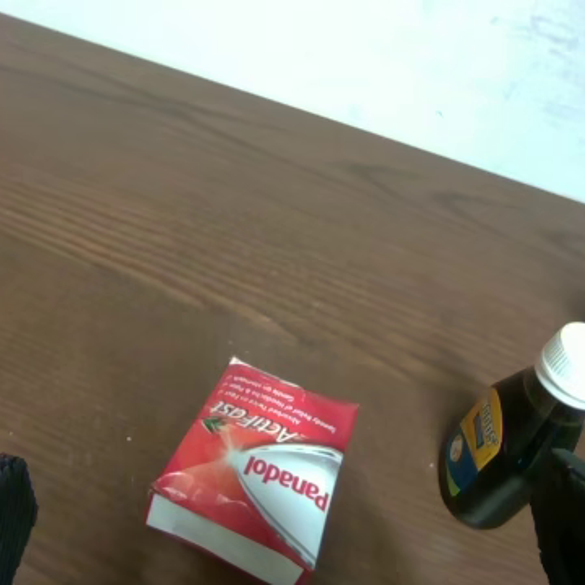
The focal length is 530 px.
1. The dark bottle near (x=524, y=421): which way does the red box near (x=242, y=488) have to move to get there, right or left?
Right.
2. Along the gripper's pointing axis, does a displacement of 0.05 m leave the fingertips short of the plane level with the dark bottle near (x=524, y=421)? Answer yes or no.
Yes.
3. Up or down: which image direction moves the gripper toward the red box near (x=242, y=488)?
Down.
